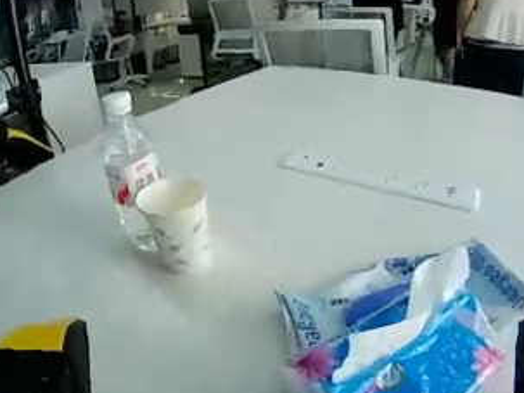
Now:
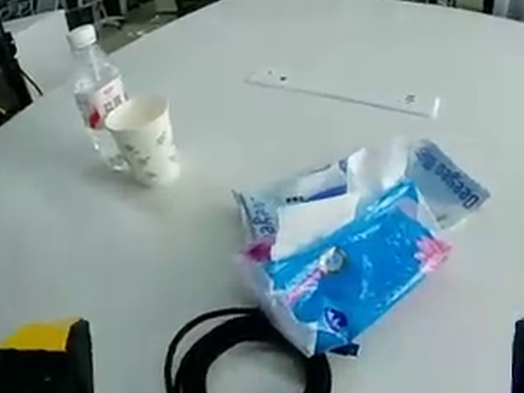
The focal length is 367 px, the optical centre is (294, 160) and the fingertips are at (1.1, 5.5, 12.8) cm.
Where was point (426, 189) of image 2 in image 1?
[481, 296]
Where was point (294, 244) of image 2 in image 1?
[357, 366]
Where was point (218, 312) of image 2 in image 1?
out of view
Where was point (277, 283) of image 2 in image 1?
out of view
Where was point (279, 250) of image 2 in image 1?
[342, 372]
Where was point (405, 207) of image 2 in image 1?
[462, 317]
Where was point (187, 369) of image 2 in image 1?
out of view
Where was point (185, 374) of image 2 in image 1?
out of view
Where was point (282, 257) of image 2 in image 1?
[344, 378]
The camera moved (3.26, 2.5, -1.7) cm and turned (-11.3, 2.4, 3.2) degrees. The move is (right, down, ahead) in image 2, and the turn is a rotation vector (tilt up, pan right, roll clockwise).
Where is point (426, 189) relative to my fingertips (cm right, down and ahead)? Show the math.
Match in image 1: (481, 296)
Lens distortion: too large to triangulate
Depth ≈ 33.8 cm
Right of the camera ≈ 12.8 cm
Down from the camera ≈ 2.8 cm
Offset = (right, down, depth) - fingertips = (12.8, 2.8, 33.8) - (1.1, 5.5, 12.8) = (11.7, -2.7, 21.0) cm
Would the fingertips close on that exact spot? no
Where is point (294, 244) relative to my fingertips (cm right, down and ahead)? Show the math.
Match in image 1: (357, 366)
Lens distortion: too large to triangulate
Depth ≈ 21.4 cm
Right of the camera = (x - centre x) * depth / focal length = (294 - 294) * 21.4 / 367 = 0.0 cm
Down from the camera = (y - centre y) * depth / focal length = (244 - 160) * 21.4 / 367 = 4.9 cm
Offset = (right, down, depth) - fingertips = (0.0, 4.9, 21.4) - (1.1, 5.5, 12.8) = (-1.1, -0.6, 8.6) cm
Would the fingertips close on that exact spot? no
